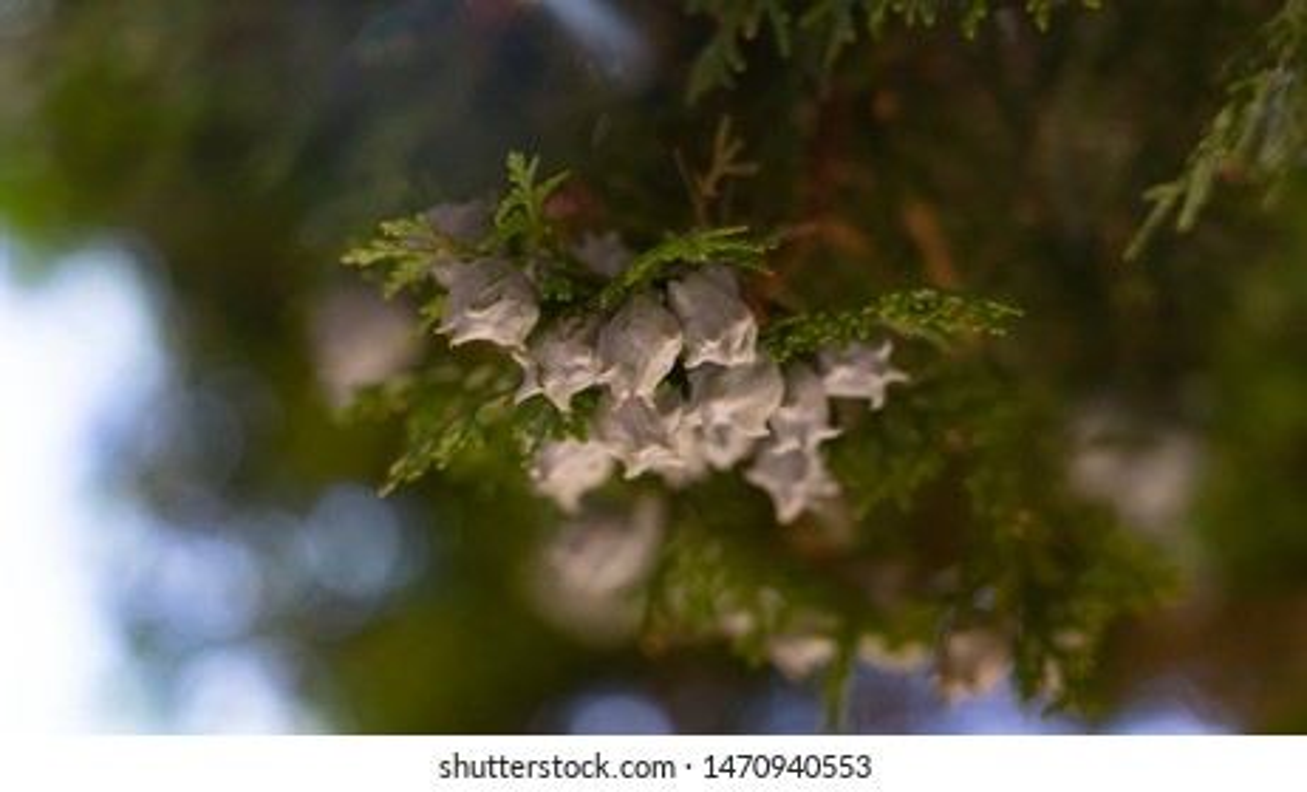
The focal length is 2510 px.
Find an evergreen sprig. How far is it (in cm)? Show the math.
Pixel: (889, 318)
Edge pixels: (762, 335), (1017, 309)
Size in the image = sqrt((1017 - 762)**2 + (335 - 309)**2) = 256 px
Physical size ~ 4.6 cm
Distance = focal length * physical size / size in the image = 2510 * 4.6 / 256 = 45.1 cm
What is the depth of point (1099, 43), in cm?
56.9
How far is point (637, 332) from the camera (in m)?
0.437
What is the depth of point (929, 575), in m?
0.605
